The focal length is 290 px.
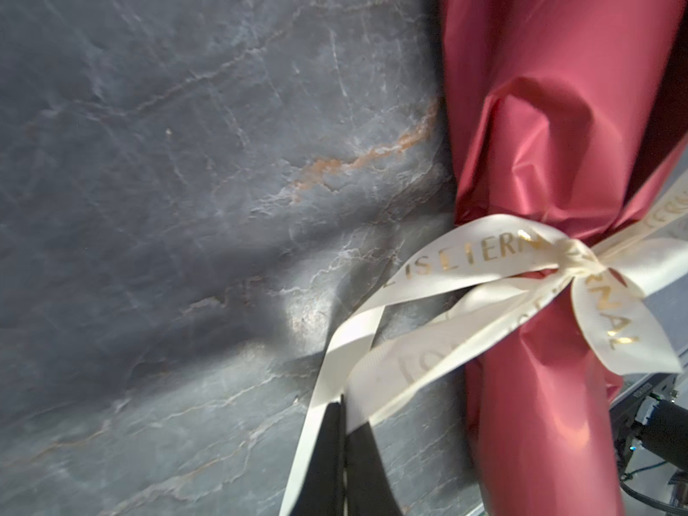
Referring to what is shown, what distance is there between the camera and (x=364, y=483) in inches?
2.52

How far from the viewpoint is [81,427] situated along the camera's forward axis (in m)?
0.099

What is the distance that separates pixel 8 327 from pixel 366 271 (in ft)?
0.411

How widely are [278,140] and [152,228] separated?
53 mm

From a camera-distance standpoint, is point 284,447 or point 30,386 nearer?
point 30,386

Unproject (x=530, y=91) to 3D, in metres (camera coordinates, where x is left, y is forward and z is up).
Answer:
(-0.059, 0.093, 0.049)

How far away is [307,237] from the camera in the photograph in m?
0.123

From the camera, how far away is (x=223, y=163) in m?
0.103

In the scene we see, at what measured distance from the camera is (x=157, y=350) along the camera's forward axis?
105mm

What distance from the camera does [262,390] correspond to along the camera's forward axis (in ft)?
0.420

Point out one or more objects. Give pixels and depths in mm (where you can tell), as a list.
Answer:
- ribbon [474, 264]
- bouquet [545, 146]: 101 mm

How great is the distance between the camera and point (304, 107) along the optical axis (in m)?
0.112

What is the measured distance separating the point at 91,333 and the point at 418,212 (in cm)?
14.0

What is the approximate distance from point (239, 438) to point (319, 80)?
0.474ft

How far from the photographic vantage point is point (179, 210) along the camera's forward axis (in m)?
0.099

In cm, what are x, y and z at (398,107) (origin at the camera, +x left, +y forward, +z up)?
(-2.5, 13.1, 6.4)

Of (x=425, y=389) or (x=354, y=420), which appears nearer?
(x=354, y=420)

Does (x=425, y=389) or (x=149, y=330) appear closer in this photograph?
(x=149, y=330)
